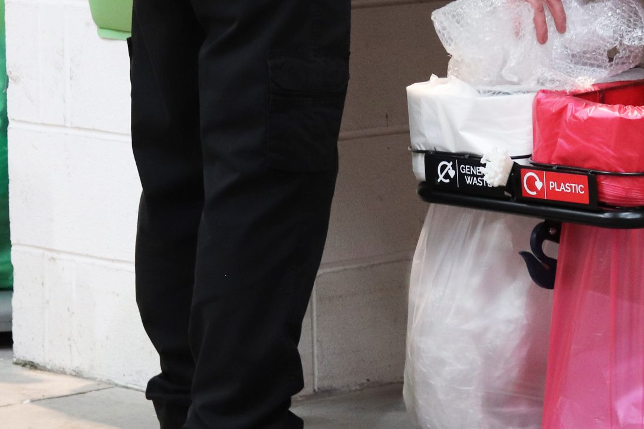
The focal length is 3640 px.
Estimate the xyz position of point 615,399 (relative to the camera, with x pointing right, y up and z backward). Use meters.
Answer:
(0.35, -0.22, -4.32)

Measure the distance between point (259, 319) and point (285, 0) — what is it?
0.43 meters

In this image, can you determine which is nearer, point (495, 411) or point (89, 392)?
point (495, 411)

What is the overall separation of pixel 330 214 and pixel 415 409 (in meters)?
0.76

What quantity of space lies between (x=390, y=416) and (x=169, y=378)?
795mm

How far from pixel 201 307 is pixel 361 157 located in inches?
52.1

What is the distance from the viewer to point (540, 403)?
15.0 feet

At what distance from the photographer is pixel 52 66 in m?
6.05

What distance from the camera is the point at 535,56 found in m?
4.42

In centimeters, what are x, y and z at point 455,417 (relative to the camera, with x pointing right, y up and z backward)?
(17, -26, -457)

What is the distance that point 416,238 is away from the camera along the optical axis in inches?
238

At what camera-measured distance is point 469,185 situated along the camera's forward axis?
441 centimetres

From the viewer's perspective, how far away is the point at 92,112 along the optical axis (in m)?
5.95

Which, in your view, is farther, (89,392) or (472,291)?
(89,392)

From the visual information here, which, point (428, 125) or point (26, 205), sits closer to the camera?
point (428, 125)

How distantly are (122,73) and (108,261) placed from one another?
33 centimetres

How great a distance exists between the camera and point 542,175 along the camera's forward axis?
4.28 m

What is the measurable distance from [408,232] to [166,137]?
1360mm

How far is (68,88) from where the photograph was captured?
19.7ft

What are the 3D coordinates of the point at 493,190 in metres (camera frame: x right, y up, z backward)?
(0.21, 0.03, -4.38)

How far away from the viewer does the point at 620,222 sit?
4131 mm
